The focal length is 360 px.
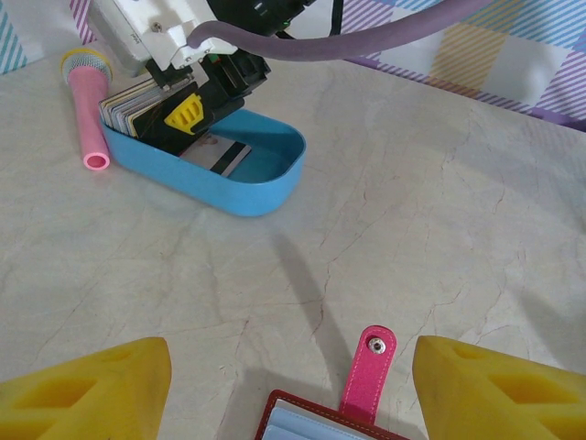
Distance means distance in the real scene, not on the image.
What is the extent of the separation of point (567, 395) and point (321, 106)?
1.465 feet

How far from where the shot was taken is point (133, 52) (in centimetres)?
20.2

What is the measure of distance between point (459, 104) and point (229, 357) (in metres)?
0.486

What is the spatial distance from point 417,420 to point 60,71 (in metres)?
0.547

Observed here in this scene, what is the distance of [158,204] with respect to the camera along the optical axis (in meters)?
0.315

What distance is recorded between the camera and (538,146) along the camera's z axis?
0.463 metres

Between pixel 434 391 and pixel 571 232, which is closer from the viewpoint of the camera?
pixel 434 391

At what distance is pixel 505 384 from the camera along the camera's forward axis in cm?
7.0

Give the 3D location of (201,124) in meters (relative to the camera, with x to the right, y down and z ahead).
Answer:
(-0.070, -0.079, 0.293)

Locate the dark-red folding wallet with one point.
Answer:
(311, 423)

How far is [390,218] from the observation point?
336mm

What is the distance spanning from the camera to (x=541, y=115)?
58.0cm

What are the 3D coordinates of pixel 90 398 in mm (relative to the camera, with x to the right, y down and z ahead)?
(-35, 31, 62)

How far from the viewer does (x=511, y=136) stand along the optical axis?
0.473 meters

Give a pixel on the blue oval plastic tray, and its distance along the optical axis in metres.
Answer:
(247, 188), 0.281 metres

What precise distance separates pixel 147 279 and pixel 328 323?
0.442 ft

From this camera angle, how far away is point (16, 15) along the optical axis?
44.1 cm

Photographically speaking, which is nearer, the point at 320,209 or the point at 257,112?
the point at 320,209

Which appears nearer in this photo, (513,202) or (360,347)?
(360,347)
